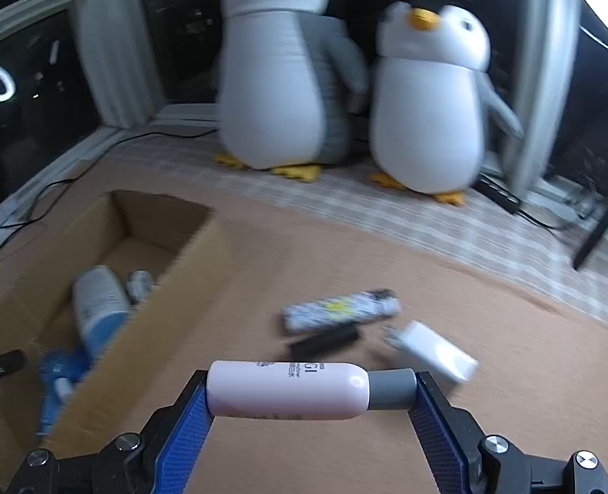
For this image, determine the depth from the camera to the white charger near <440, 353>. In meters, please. about 0.180 meters
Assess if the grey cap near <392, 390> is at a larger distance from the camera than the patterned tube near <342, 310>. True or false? false
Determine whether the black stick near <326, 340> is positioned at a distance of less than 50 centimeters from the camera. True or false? true
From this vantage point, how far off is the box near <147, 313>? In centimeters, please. about 19.4 centimeters
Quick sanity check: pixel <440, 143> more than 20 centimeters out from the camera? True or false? true
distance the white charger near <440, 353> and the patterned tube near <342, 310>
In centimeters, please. about 8.1 centimeters
